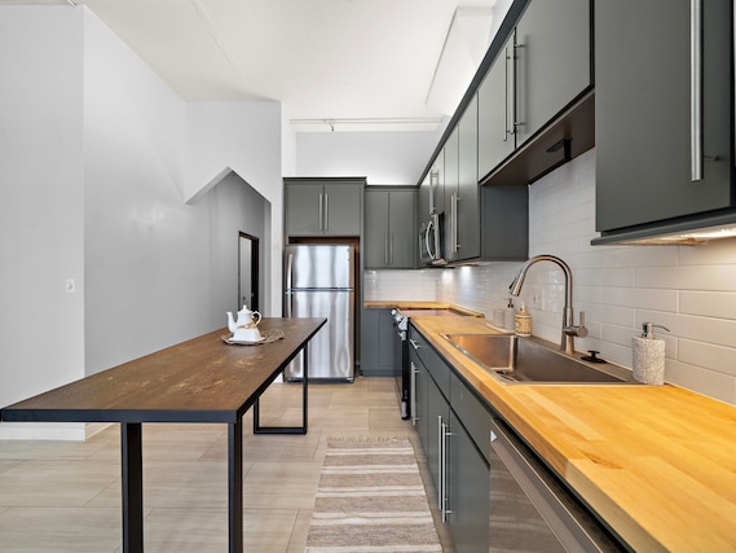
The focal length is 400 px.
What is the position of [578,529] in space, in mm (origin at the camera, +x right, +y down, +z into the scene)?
(337, 403, 641)

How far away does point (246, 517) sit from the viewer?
2118 mm

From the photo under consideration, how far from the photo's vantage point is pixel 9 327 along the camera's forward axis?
3.13 meters

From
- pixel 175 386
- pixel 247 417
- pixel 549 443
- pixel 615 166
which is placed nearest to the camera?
pixel 549 443

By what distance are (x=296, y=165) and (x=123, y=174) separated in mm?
2356

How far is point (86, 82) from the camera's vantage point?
316cm

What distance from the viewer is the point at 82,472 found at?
2.63m

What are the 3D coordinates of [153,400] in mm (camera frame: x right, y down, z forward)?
(-633, 366, 1177)

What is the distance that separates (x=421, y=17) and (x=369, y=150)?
7.96 ft

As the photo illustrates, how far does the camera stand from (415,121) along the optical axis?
516 centimetres

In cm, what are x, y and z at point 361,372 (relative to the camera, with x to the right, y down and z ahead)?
(-8, 120, 503)

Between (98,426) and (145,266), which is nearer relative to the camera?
(98,426)

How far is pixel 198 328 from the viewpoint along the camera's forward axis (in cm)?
514

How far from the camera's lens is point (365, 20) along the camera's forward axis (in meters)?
3.19

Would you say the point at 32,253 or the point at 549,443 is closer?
the point at 549,443

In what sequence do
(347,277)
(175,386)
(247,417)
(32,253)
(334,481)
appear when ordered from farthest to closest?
(347,277) > (247,417) > (32,253) > (334,481) > (175,386)

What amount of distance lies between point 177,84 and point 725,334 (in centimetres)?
501

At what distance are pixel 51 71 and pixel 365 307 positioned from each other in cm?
365

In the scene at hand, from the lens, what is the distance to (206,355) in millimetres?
1864

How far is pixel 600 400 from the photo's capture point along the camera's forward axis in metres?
1.08

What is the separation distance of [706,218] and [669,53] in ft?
1.17

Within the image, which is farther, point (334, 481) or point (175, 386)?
point (334, 481)

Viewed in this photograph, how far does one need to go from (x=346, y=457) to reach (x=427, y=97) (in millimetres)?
3709
